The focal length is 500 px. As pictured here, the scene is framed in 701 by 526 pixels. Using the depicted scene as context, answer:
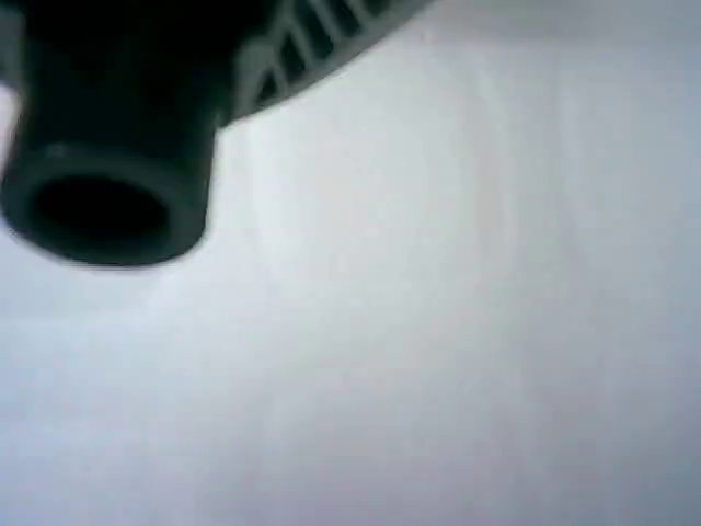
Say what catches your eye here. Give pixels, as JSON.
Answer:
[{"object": "sleeve", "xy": [104, 186]}]

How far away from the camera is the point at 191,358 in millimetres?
238
